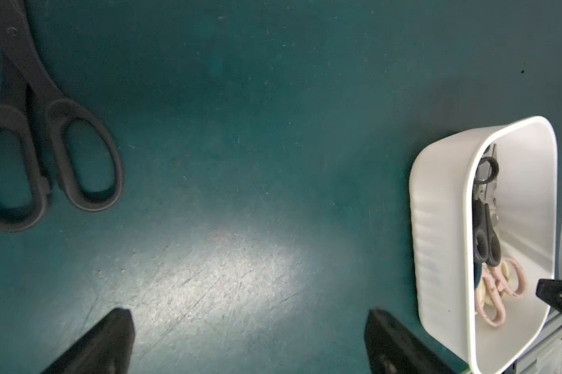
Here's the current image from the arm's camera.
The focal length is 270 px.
Q: The black scissors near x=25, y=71 doesn't move. Which way, right or left, does the white storage box near x=442, y=172 need to travel in the image to reach it?
A: left
Q: The black scissors are the goal; which way does the white storage box near x=442, y=172 move relative to the camera: farther or closer?
A: closer
Q: Starting from the white storage box near x=442, y=172, which way in the image do you go to reach the black scissors: up or down?
A: up
